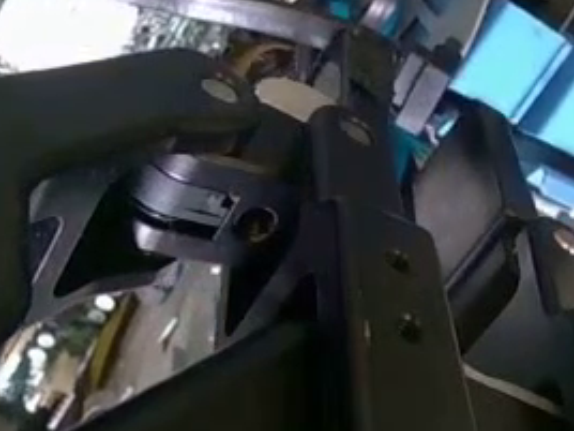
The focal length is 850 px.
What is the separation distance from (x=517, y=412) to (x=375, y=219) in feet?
0.084

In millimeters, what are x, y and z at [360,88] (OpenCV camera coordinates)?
(12, -20, 134)

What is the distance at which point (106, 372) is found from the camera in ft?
1.265

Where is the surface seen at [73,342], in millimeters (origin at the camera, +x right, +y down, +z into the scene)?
(-94, 56, 395)

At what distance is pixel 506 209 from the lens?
0.121 meters

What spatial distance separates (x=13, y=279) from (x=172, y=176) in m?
0.033

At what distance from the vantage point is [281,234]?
0.363 feet

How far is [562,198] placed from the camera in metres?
0.227

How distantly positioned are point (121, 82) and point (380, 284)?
41 mm

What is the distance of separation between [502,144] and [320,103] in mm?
34

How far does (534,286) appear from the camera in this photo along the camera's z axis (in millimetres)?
108

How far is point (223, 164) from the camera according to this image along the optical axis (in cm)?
10.3

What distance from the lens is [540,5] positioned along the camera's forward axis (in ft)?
0.679

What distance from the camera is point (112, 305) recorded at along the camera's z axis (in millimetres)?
384

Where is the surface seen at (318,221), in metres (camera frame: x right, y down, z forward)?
(0.004, 0.001, 0.097)

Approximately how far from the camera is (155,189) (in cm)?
10.3

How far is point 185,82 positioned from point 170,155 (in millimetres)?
12
